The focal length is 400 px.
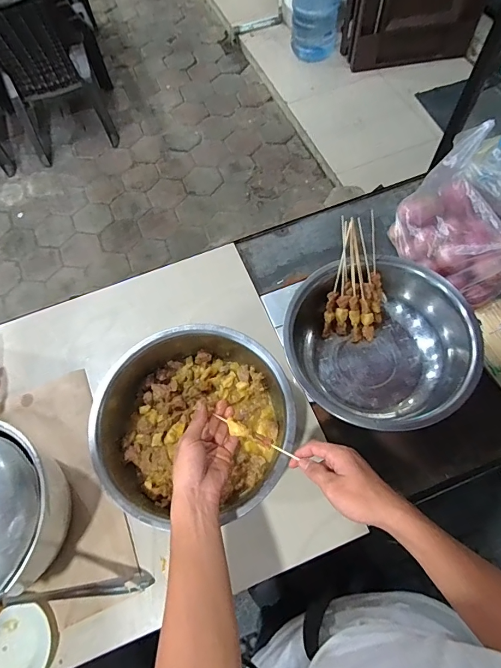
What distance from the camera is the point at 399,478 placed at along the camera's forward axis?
2.122ft

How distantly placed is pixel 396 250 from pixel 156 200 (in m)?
1.618

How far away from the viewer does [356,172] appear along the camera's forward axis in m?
1.903

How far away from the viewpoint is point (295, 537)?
613 mm

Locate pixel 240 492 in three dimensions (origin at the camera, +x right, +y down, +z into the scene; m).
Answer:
(-0.015, 0.244, 0.608)

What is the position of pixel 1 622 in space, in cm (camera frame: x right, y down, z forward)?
(-36.3, 42.1, 57.7)

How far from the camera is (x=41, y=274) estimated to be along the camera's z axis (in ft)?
6.458

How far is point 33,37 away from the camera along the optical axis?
170.4cm

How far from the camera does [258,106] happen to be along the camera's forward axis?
7.733 feet

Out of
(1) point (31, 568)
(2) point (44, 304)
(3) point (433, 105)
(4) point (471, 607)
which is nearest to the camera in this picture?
(4) point (471, 607)

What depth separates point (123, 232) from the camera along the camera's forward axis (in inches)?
79.95

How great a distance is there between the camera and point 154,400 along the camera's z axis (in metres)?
0.667

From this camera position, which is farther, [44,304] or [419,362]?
[44,304]

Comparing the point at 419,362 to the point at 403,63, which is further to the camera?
the point at 403,63

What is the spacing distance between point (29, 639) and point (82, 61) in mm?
2482

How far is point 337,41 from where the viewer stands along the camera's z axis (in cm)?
233.3

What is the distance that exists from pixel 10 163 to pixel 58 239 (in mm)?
594

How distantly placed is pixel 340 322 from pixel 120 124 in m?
2.283

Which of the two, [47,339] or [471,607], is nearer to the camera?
[471,607]

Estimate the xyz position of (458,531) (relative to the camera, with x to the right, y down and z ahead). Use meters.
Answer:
(0.702, 0.668, 1.336)

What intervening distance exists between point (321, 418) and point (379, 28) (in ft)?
7.720

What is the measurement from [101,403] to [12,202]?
208.8 cm

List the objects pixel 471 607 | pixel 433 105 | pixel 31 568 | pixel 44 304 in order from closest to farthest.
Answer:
pixel 471 607 < pixel 31 568 < pixel 44 304 < pixel 433 105
